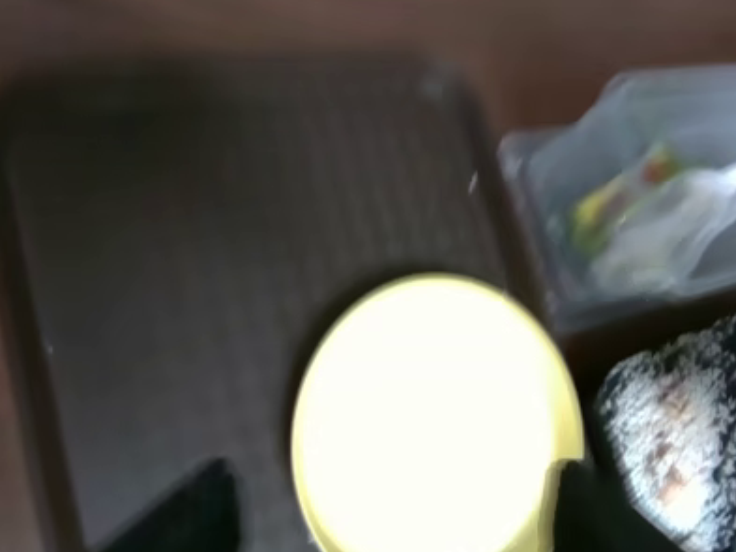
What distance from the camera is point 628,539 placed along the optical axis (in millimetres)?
66

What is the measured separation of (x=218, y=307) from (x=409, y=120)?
17.5 cm

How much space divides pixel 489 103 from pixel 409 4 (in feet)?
0.293

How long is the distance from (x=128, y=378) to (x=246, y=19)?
0.738ft

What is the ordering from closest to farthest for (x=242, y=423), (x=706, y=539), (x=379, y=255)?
(x=242, y=423)
(x=379, y=255)
(x=706, y=539)

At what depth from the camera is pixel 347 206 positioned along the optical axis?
0.369 metres

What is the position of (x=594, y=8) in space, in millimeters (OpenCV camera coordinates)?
(189, -223, 499)

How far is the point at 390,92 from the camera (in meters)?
0.398

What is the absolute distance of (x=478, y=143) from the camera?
413 millimetres

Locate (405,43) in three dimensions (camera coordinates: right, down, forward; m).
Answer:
(0.026, -0.159, 0.415)

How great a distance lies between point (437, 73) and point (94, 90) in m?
0.213

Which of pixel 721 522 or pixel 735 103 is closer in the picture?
pixel 721 522

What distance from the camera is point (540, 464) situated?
14.85 inches

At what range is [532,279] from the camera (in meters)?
0.407

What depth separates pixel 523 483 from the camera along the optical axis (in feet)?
1.213

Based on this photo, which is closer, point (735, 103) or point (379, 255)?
point (379, 255)

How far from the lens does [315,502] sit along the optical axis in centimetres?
32.2

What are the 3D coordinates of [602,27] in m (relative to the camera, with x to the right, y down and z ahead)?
(0.194, -0.207, 0.497)

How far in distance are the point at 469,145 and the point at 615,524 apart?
1.199 feet

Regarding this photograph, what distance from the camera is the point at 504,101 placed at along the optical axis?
0.437 metres

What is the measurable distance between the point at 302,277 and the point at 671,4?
0.443 metres

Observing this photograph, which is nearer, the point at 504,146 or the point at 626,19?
the point at 504,146

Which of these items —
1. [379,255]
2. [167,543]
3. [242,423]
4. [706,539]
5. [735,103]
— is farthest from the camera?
[735,103]
